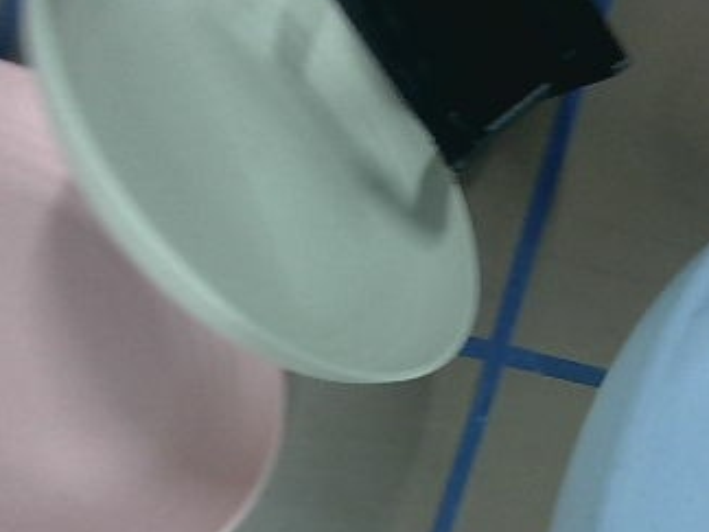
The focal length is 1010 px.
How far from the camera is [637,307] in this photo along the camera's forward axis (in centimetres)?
47.8

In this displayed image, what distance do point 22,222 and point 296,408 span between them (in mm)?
145

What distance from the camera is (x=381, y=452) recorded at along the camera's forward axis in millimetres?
474

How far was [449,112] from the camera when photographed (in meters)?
0.436

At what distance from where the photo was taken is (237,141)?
0.375m

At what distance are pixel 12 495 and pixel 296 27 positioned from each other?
21.4 centimetres

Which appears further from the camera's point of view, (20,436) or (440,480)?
(440,480)

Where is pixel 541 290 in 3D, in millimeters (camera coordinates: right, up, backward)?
(88, -11, -473)

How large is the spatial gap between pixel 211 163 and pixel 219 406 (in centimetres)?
10.5

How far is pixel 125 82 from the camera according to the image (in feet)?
1.128

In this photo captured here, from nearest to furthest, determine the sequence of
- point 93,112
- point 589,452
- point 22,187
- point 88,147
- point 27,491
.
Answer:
point 589,452
point 88,147
point 93,112
point 27,491
point 22,187

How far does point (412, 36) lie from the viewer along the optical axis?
438 millimetres

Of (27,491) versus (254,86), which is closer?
(27,491)

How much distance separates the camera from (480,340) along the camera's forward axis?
0.473m

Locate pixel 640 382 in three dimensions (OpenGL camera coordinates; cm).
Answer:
(4.6, -1.9, -15.9)

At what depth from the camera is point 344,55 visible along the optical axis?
0.435 metres

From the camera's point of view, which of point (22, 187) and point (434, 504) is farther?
point (434, 504)

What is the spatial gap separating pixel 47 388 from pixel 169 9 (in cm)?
14.2

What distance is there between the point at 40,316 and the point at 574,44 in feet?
0.760

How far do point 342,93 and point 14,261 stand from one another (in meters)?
0.145

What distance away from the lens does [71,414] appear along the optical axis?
0.372 m

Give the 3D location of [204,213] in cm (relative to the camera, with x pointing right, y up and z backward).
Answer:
(-4.8, 1.7, -33.9)

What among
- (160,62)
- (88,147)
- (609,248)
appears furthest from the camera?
(609,248)
